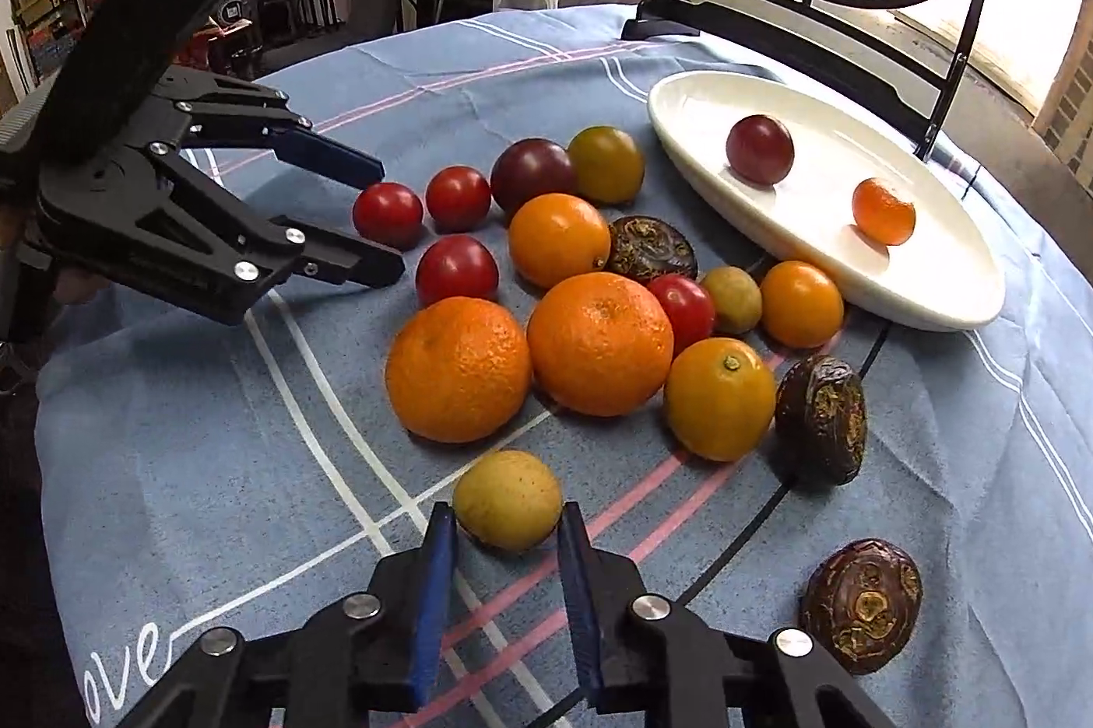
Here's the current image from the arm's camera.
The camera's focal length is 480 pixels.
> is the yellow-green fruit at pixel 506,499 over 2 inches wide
no
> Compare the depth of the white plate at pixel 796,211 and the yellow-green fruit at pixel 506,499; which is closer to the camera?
the yellow-green fruit
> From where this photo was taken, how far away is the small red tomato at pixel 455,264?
6.3 inches
